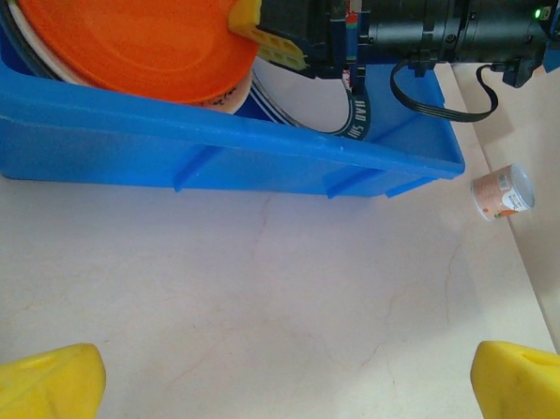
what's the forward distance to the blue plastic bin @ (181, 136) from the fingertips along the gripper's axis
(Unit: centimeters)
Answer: 9.4 cm.
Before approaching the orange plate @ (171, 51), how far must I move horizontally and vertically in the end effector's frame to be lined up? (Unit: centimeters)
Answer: Left: 7.4 cm, up: 7.0 cm.
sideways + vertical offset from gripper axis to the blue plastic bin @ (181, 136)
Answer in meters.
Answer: Left: 0.046 m, up: 0.036 m.
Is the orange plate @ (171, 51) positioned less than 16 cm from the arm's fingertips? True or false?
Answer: False.
